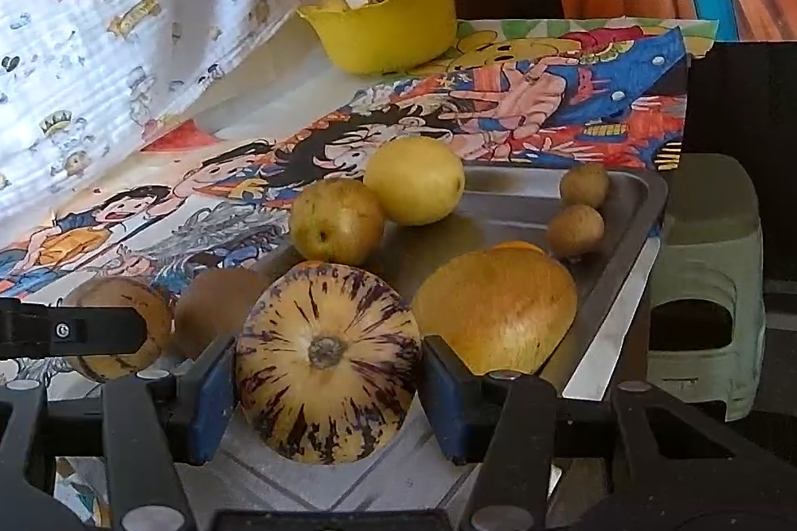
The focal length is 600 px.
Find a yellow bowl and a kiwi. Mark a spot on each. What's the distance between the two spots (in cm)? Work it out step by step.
Yellow bowl: at (400, 33), depth ~ 67.1 cm
Kiwi: at (213, 310), depth ~ 26.2 cm
Difference in the image plane ~ 28.2 cm
Depth difference = 67.1 - 26.2 = 40.9 cm
Distance = sqrt(difference in the image plane**2 + depth difference**2) = sqrt(28.2**2 + 40.9**2) = 49.7 cm
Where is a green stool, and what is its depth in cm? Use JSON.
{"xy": [713, 248], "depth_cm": 69.1}
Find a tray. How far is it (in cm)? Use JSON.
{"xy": [505, 201], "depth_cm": 35.2}
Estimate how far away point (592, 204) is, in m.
0.30
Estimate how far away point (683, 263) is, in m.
0.72
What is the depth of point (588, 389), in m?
0.20
